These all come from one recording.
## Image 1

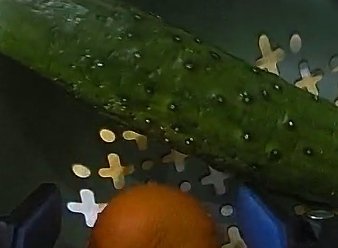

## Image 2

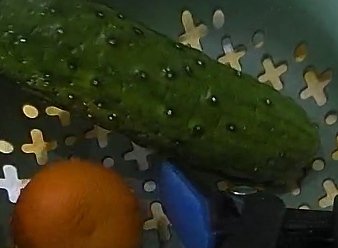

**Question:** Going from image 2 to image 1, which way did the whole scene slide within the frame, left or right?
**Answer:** right

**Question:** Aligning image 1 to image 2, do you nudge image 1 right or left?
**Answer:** left

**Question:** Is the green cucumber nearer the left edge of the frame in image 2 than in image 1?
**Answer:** yes

